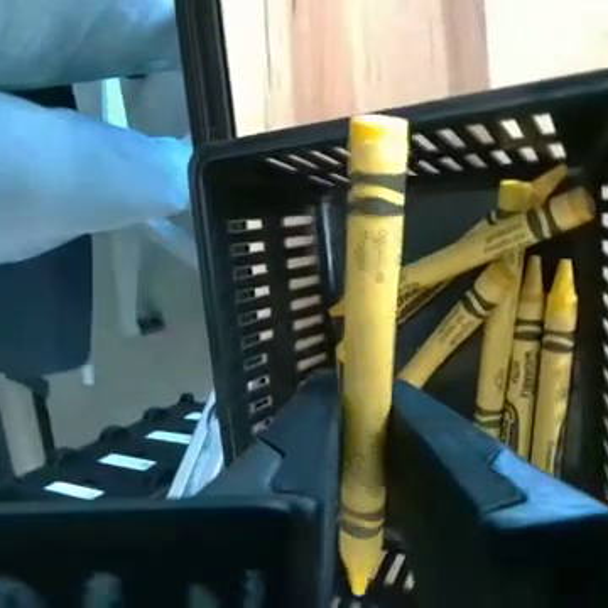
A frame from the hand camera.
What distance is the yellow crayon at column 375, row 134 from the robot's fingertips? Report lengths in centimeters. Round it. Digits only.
5
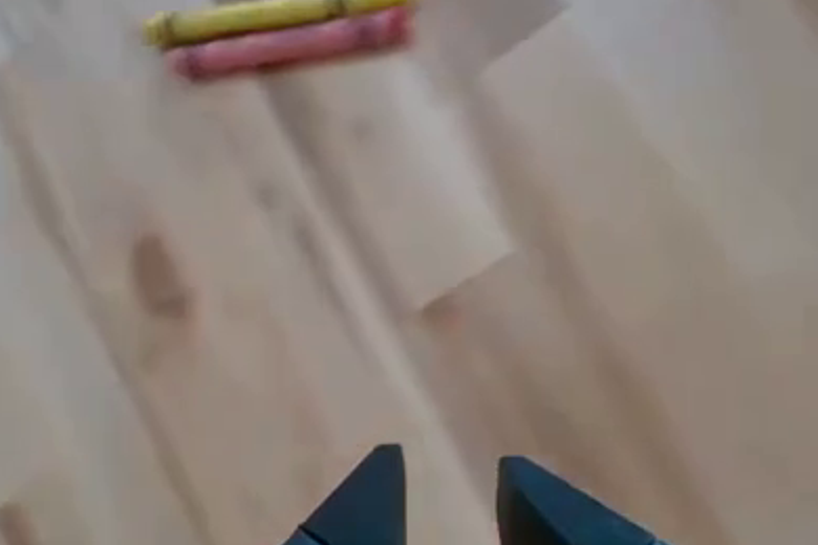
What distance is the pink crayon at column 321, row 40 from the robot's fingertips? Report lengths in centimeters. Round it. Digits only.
15
